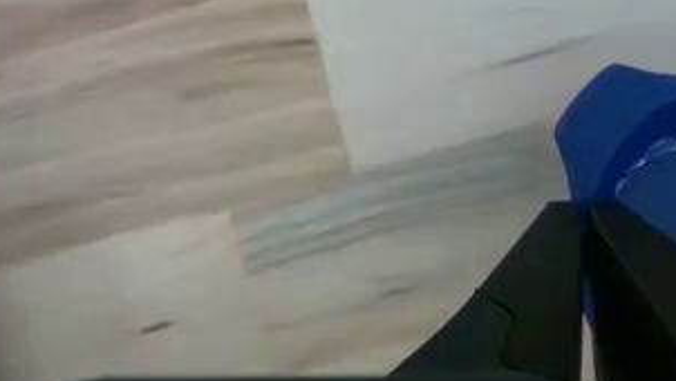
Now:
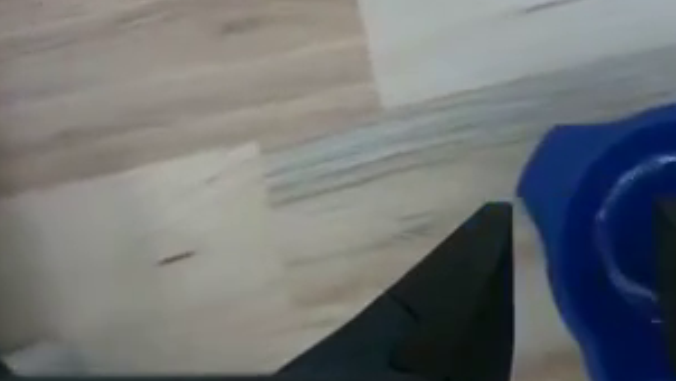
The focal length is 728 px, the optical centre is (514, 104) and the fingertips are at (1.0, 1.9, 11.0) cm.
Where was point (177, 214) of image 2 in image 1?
[153, 283]
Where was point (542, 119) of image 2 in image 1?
[520, 176]
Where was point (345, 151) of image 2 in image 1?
[320, 215]
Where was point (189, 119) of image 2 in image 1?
[157, 188]
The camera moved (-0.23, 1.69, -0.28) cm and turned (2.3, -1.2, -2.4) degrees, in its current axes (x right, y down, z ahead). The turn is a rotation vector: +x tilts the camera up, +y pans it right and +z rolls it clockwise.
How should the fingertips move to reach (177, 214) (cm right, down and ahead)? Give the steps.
Match in image 1: (153, 283)
Lens distortion: small
With the camera's turn undone = (153, 283) rotated by (-2.3, 1.2, 2.4) degrees = (160, 297)
Disparity in y = 297 − 214 = 83 px
Pixels from centre = 297 − 104 = 193 px
Depth = (focal length × move down − pixels from centre × move ahead) / disparity = (728 × 1.69 − 193 × (-0.28)) / 83 = (1230.32 − (-54.04)) / 83 = 1284.36 / 83 = 15.5 cm
Right of the camera = (x − centre x) × depth / focal length = (177 − 514) × 15.5 / 728 = -7.2 cm
Down from the camera = (y − centre y) × depth / focal length = (214 − 104) × 15.5 / 728 = 2.3 cm
From the fingertips = (right, down, depth) − fingertips = (-7.2, 2.3, 15.5) − (1.0, 1.9, 11.0) = (-8.2, 0.4, 4.5) cm
Between the fingers? no
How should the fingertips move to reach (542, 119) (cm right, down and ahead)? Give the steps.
Match in image 1: (520, 176)
Lens distortion: small
With the camera's turn undone = (520, 176) rotated by (-2.3, 1.2, 2.4) degrees = (532, 206)
Disparity in y = 206 − 119 = 87 px
Pixels from centre = 206 − 104 = 102 px
Depth = (focal length × move down − pixels from centre × move ahead) / disparity = (728 × 1.69 − 102 × (-0.28)) / 87 = (1230.32 − (-28.56)) / 87 = 1258.88 / 87 = 14.5 cm
Right of the camera = (x − centre x) × depth / focal length = (542 − 514) × 14.5 / 728 = 0.6 cm
Down from the camera = (y − centre y) × depth / focal length = (119 − 104) × 14.5 / 728 = 0.3 cm
From the fingertips = (right, down, depth) − fingertips = (0.6, 0.3, 14.5) − (1.0, 1.9, 11.0) = (-0.4, -1.6, 3.5) cm
Between the fingers? no
